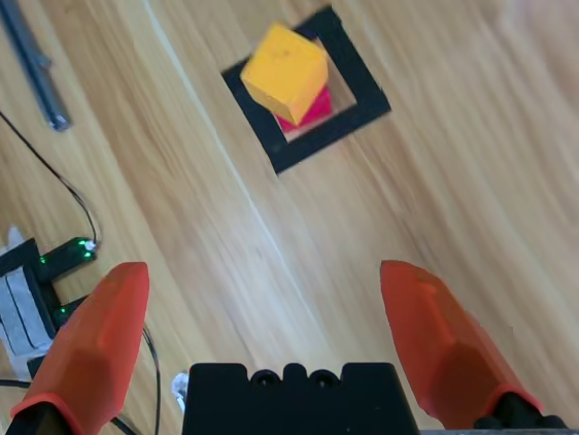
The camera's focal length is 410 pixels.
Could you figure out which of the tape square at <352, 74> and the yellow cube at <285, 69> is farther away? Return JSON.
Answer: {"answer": "tape square"}
